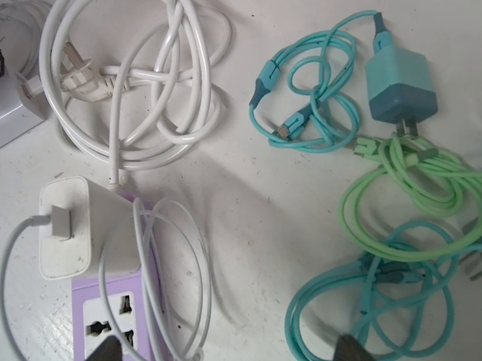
(1) Which way should the gripper move sideways to back away from the plug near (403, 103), right or left, from the camera's view?
Solution: left
(2) I want to add a text label beside the plug on its side facing the gripper. Should it go to the left or right of the plug?
Solution: left
